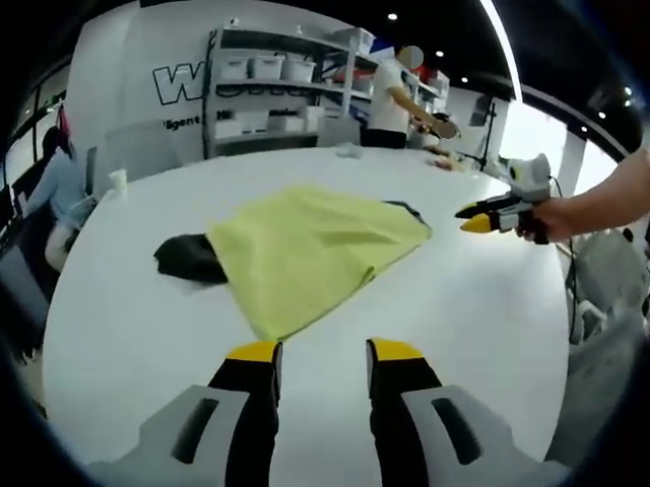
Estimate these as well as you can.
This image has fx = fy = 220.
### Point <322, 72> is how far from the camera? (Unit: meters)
2.27 m.

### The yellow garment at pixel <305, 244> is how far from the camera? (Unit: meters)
0.31 m.

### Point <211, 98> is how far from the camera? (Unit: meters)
1.29 m.

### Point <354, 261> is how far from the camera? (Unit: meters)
0.29 m.

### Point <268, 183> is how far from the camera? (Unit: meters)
0.54 m.

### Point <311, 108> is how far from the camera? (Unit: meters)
2.01 m.

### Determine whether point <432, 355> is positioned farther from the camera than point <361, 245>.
No.

